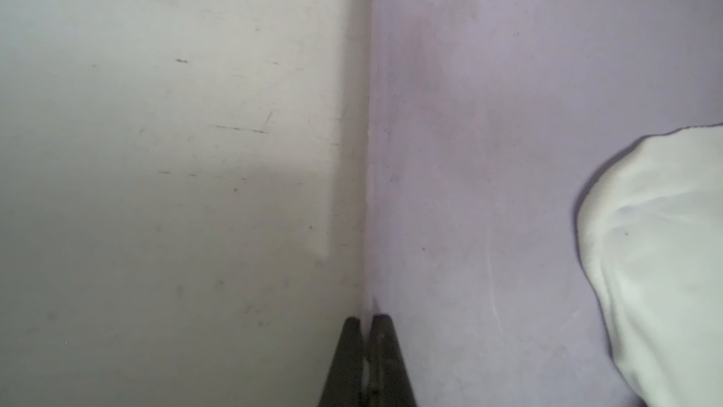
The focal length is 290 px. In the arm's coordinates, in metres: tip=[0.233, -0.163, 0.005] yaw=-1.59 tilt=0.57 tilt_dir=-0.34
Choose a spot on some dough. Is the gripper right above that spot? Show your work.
Dough: pixel (691, 260)
Going straight down, the gripper lands at: (360, 326)
Gap right in the image ≈ 0.130 m
Gap up in the image ≈ 0.015 m
Image right, in the arm's axes = (cos(yaw), sin(yaw)) = (cos(-1.59), sin(-1.59)) = (-0.019, -1.000)
Image up, in the arm's axes = (-sin(yaw), cos(yaw)) = (1.000, -0.019)
Move = gap right · image right + gap up · image up = 0.130 · (-0.019, -1.000) + 0.015 · (1.000, -0.019) = (0.013, -0.130) m
Target = tip + move = (0.233, -0.163) + (0.013, -0.130) = (0.246, -0.293) m
Length of the move = √(0.013² + (-0.130)²) = 0.131 m
Lined up (within 0.02 m)? 0.131 ≥ 0.02, so no
